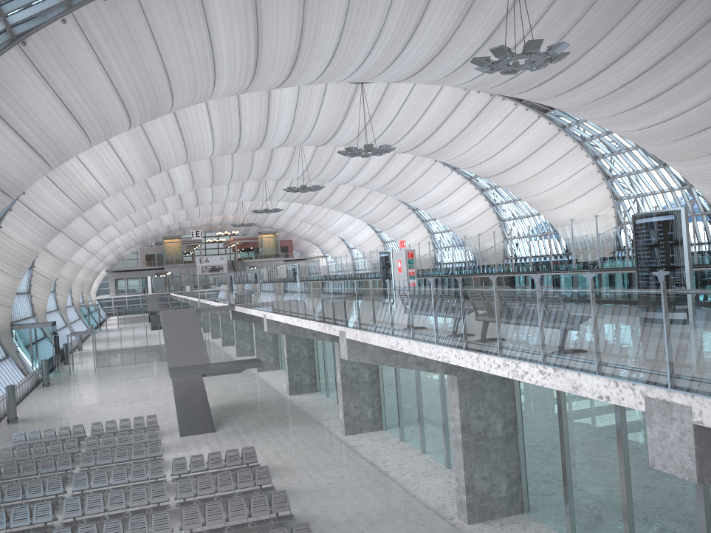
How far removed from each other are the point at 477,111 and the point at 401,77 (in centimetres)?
1442

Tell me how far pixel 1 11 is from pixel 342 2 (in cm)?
1340

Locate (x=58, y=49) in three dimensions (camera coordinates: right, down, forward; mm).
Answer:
(-10944, -7990, 24146)

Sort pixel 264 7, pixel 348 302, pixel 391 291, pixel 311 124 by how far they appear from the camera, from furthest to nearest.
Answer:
pixel 311 124 > pixel 264 7 > pixel 348 302 > pixel 391 291

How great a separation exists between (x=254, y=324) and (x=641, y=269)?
35.8 m

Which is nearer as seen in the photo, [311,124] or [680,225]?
[680,225]

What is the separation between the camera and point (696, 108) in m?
37.6

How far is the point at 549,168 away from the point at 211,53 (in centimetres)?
3492

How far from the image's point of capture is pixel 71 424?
31.0 meters

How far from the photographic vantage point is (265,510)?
1661cm

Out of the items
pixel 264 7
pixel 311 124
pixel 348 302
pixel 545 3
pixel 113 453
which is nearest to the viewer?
pixel 348 302

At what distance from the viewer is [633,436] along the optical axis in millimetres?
12523

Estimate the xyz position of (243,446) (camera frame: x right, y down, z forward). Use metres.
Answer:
(-4.21, 6.75, 24.59)

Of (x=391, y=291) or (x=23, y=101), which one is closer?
(x=391, y=291)

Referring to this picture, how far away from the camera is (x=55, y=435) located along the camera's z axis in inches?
1026

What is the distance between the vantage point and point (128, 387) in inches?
1614

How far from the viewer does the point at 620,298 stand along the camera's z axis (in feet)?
20.8

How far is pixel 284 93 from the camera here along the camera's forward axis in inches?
1755

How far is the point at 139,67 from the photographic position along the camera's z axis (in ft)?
88.1

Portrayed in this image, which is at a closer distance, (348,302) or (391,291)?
(391,291)

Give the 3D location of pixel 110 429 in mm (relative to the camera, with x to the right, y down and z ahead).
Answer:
(-9972, 6624, 26671)

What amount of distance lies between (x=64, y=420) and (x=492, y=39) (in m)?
28.4

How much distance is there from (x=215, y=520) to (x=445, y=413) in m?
7.73
